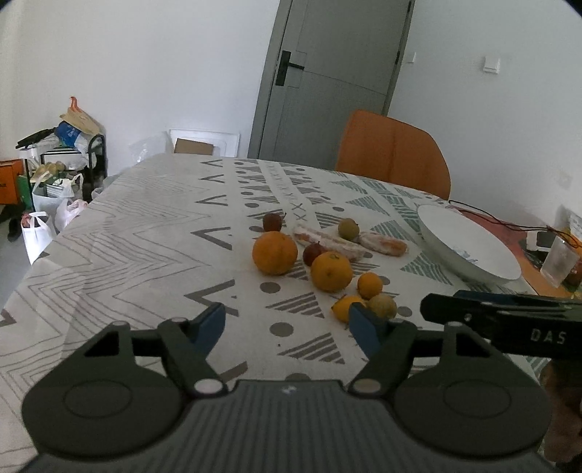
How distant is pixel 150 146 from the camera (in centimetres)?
134.3

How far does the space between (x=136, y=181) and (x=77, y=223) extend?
139 mm

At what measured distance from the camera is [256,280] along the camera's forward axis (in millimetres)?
238

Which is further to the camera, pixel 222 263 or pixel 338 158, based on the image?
pixel 338 158

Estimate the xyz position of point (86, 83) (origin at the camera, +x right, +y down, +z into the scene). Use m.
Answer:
(-1.301, -1.023, 1.130)

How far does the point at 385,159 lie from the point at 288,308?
0.771 m

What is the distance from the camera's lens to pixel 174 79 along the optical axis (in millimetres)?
1299

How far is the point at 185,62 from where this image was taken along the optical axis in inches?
49.39

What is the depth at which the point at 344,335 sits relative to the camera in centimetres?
20.4

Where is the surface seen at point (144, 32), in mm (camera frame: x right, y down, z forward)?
(-865, -1260, 1070)

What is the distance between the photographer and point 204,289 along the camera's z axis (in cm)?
21.3

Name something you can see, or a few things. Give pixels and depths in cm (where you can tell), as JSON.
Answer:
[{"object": "yellow-orange citrus", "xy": [344, 307]}, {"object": "dull greenish round fruit", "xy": [382, 305], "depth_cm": 21.4}, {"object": "patterned tablecloth", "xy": [145, 233], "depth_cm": 25.1}]

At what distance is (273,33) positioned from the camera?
4.080ft

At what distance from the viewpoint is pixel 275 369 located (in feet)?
0.540

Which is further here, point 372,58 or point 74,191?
point 372,58

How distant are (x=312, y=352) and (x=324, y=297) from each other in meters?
0.064

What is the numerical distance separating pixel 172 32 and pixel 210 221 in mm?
1589

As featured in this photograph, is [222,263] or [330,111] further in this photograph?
[330,111]
